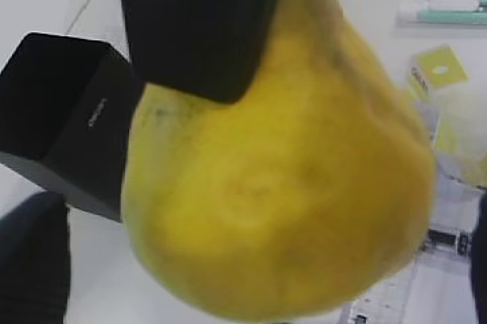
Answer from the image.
Should the hand be moved left or right to match up with the pen holder at 57,121? Answer in JSON.

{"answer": "left"}

How far in the gripper's pointing direction does the pen holder at 57,121 lie beyond the fingertips? Measure in inches. Answer in JSON.

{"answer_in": 8.5}

